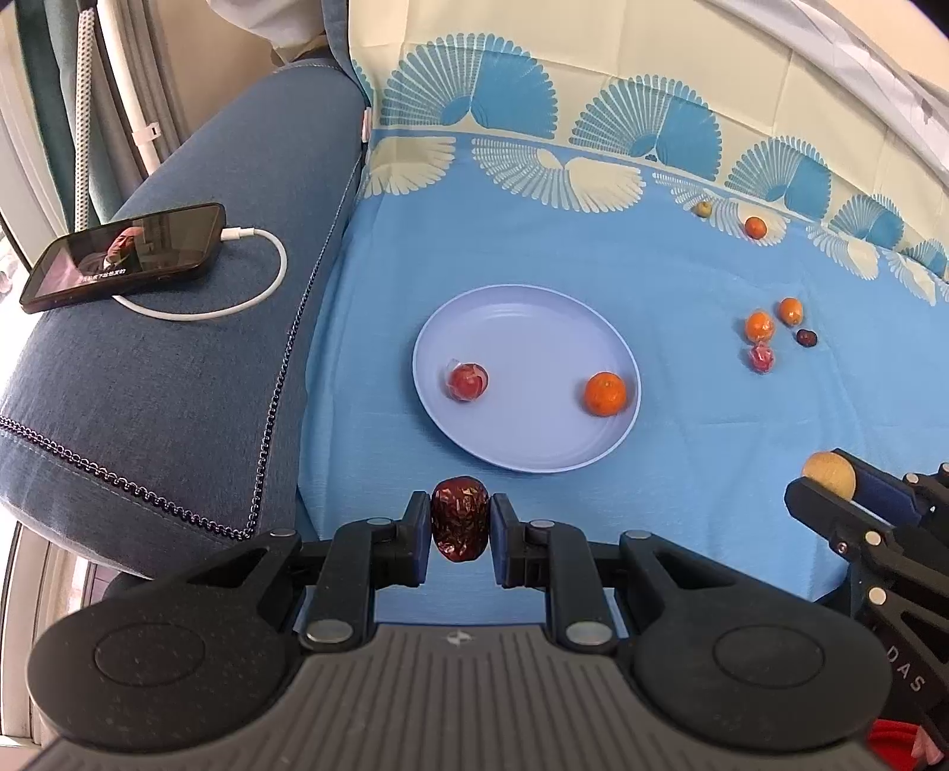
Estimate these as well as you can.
the on-screen vertical direction for getting the wrinkled red date to the blue cloth @ (x=681, y=267) is up
Measured against the wrapped red fruit @ (x=468, y=381), the blue cloth @ (x=681, y=267) falls to the right in the image.
Since the small orange @ (x=755, y=227) won't move, the phone must go to the right in the image to meet it.
To place the pale blue plate @ (x=534, y=439) at the blue cloth @ (x=681, y=267), the robot would have to move it horizontally to the right in the image.
the way the small green fruit @ (x=704, y=207) has to move sideways to be horizontally centred in the shot: left.
In image terms, the vertical direction the wrinkled red date must move to reach the small orange @ (x=755, y=227) is up.
